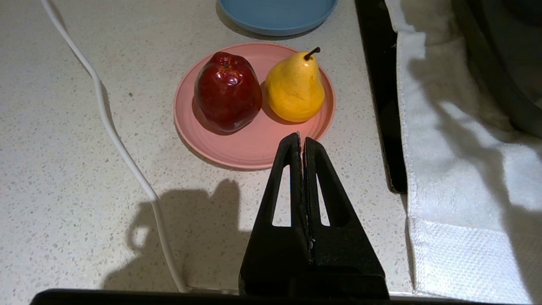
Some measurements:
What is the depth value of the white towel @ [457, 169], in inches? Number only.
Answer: 12.4
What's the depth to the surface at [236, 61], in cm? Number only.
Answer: 29.0
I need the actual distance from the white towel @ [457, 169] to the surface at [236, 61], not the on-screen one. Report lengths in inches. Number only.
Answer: 10.9
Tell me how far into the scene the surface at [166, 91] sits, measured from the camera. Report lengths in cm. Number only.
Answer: 38.6
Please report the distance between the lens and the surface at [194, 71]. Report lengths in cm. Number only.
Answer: 37.8
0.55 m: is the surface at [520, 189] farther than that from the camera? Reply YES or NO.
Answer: NO.
